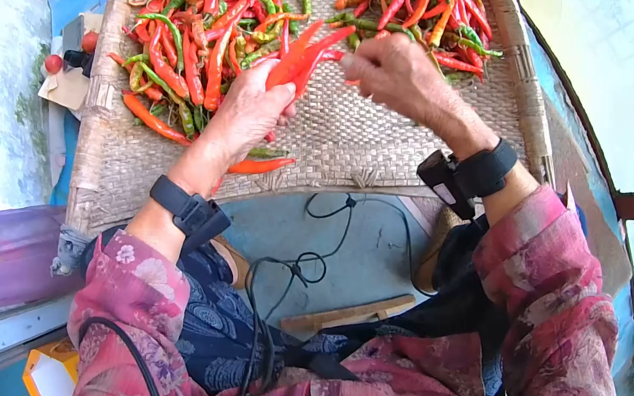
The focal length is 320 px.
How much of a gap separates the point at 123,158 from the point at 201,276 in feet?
0.614

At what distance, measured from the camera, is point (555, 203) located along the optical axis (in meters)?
0.218

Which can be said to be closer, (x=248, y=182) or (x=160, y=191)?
(x=160, y=191)

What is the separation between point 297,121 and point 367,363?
31.0 centimetres

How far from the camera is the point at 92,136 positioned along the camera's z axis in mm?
325

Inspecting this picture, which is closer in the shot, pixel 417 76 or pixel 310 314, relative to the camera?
pixel 417 76

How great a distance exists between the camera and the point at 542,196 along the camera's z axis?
22.0 centimetres

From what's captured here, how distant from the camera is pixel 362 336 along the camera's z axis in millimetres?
383

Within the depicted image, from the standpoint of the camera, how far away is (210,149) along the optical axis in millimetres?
262

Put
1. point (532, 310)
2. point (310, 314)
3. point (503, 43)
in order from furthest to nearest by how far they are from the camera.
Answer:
point (310, 314) → point (503, 43) → point (532, 310)

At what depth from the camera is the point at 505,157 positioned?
223 mm

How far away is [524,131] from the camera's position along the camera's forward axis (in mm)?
374

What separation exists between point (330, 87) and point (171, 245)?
283 mm

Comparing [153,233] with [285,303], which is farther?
[285,303]

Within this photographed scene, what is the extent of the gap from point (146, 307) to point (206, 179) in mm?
129

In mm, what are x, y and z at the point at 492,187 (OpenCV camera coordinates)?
(144, -9, 233)

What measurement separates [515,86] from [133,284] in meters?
0.511

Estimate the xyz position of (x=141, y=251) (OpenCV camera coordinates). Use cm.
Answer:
(-15.0, 4.6, 24.2)

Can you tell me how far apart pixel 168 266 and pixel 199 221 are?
5.2cm

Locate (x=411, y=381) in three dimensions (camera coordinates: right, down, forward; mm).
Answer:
(108, 207, 308)

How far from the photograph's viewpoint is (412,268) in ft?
2.309

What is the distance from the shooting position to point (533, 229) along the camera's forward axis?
0.218 meters

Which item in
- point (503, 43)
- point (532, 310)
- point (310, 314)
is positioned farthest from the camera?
point (310, 314)
